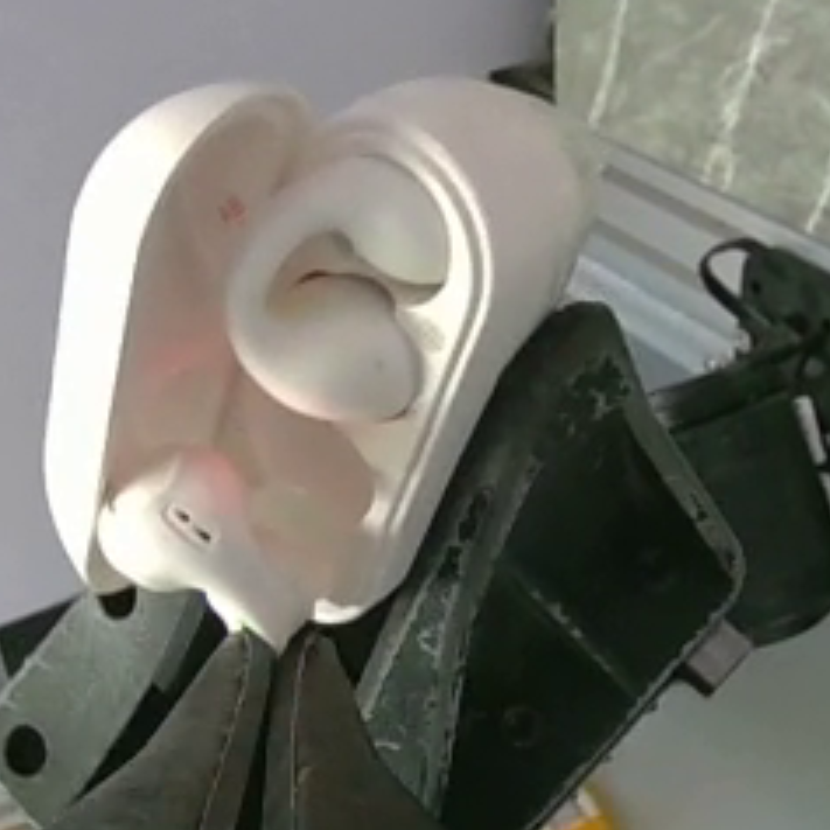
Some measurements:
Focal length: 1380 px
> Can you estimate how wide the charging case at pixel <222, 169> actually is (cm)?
Roughly 4 centimeters.
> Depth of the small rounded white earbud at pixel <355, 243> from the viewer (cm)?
Roughly 13 centimeters.
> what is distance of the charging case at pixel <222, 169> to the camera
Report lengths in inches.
Roughly 5 inches.
